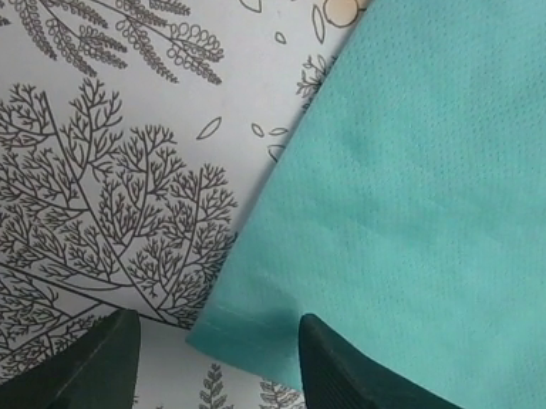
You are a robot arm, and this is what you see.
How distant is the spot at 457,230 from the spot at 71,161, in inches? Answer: ~4.1 inches.
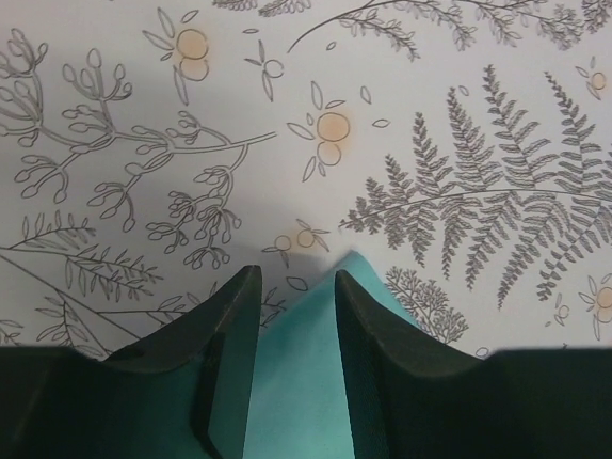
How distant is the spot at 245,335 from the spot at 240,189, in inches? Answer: ~2.4 inches.
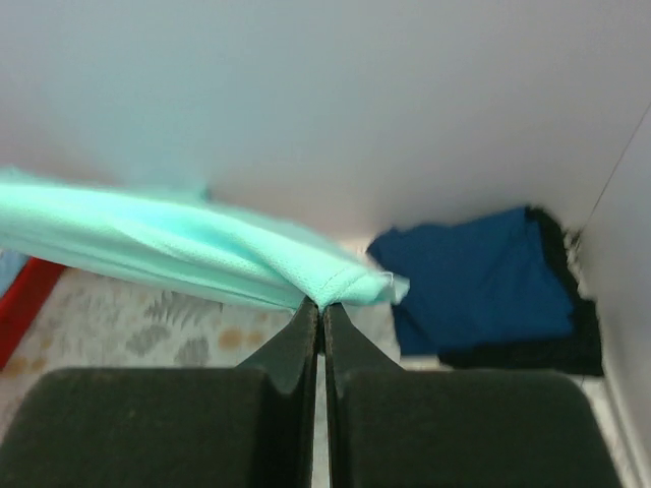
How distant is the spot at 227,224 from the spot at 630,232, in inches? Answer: ~21.7 inches.
